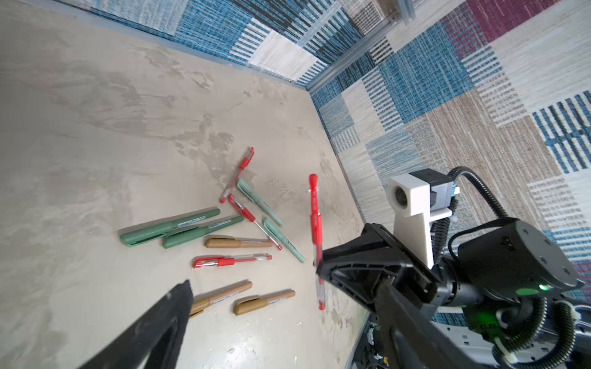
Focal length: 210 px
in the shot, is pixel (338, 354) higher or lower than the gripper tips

lower

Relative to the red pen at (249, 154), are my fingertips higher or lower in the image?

lower

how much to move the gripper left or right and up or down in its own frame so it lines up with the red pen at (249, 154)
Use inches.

2.8 to the left, then 2.9 down

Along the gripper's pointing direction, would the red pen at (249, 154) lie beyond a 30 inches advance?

nope

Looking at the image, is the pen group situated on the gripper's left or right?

left

